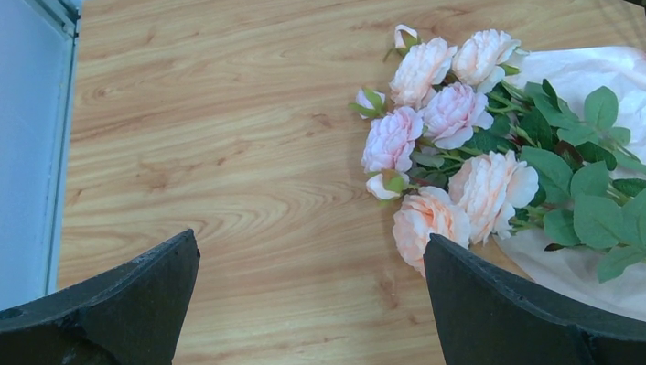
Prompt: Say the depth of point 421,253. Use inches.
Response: The depth is 12.2 in.

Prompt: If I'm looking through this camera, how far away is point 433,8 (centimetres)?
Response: Depth: 44.4 cm.

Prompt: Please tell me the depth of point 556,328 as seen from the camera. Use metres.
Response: 0.070 m, roughly.

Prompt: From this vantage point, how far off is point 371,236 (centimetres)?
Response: Somewhere near 36.3 cm.

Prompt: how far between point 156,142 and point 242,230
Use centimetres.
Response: It comes to 14.5 cm.

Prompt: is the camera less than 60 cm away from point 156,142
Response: Yes

